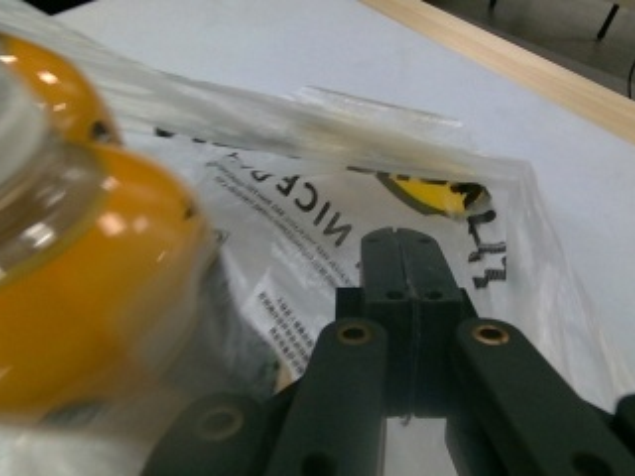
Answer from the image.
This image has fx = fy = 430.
**Question:** Distance between the surface at column 588, row 225 and the surface at column 141, row 32 please
Reply in plain English.
**Answer:** Best guess: 15.1 inches.

**Question:** What's the 3D distance the surface at column 487, row 137 to the surface at column 554, row 294? Reply in plain English.
**Answer:** Close to 4.5 inches.

**Question:** What's the distance to the surface at column 588, row 225 from the camera position? Reply in plain English.
**Answer:** Estimated at 8.7 inches.

**Question:** Range to the surface at column 141, row 32? Reply in plain English.
**Answer:** It's about 15.3 inches away.

